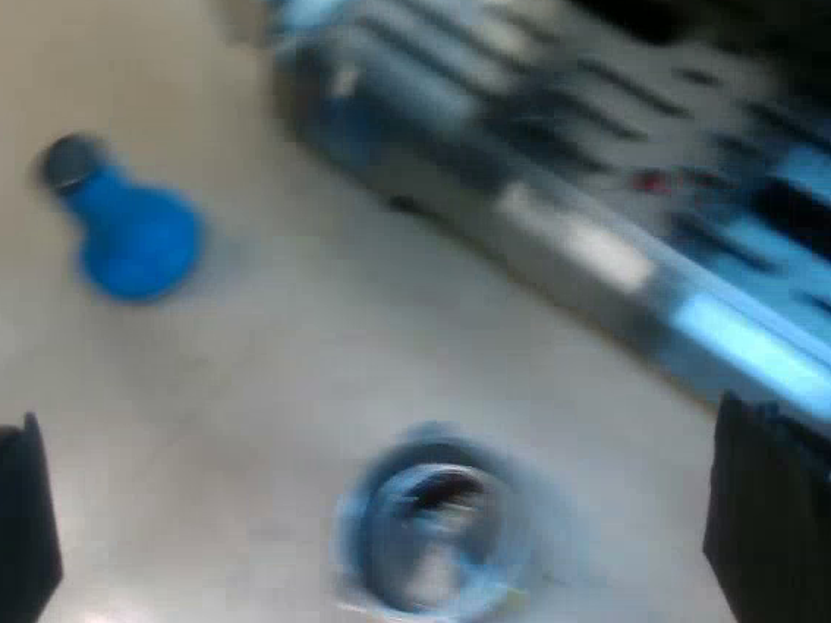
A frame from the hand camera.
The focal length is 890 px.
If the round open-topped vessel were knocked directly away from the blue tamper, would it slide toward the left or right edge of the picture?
right
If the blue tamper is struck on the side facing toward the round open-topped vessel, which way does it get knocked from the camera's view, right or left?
left
